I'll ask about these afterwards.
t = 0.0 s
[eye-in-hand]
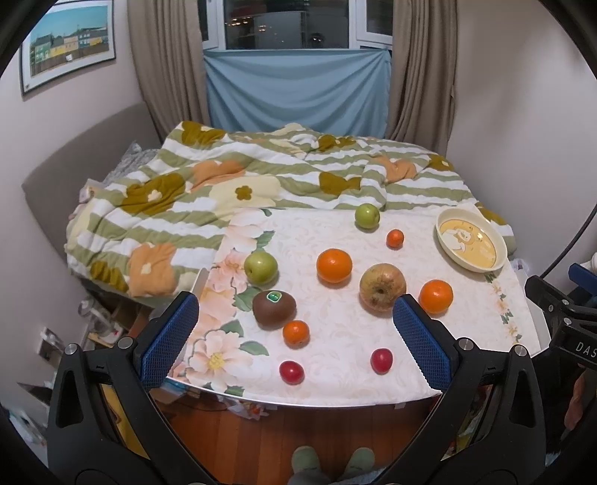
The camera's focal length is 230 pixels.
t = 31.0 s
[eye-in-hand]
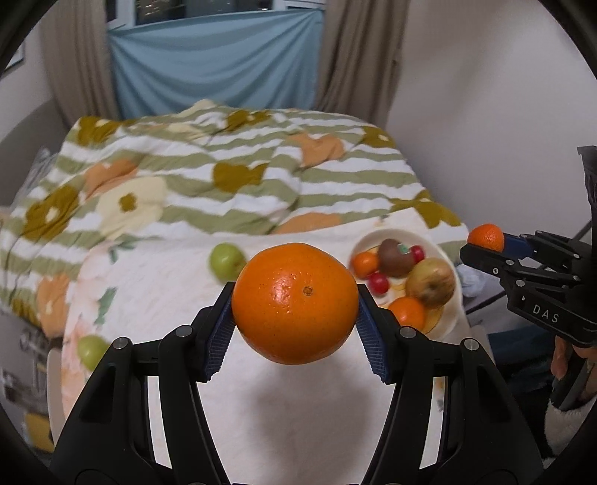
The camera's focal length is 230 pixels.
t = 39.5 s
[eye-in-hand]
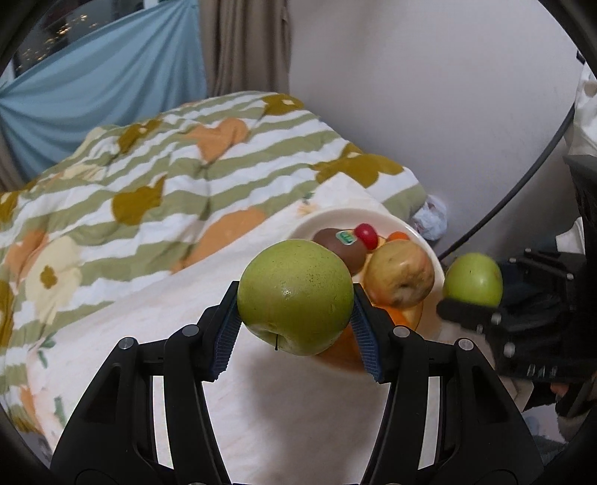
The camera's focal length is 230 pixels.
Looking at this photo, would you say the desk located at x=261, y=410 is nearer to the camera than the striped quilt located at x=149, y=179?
Yes.
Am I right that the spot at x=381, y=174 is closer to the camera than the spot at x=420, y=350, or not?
No.
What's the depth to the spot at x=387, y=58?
Roughly 58 cm.
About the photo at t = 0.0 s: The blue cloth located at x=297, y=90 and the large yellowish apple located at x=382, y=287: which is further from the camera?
I think the blue cloth.
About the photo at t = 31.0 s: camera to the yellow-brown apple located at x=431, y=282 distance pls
Its depth is about 26 cm.
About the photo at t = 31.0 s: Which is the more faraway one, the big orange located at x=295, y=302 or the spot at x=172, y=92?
The spot at x=172, y=92 is the more distant one.
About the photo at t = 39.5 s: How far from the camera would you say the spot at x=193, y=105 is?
Somewhere near 90 cm.
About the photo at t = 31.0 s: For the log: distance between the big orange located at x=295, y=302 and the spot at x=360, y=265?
My estimate is 24 cm.
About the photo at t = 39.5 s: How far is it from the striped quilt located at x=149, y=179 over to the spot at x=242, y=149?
~32 cm
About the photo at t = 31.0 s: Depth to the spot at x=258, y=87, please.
About 122 cm.
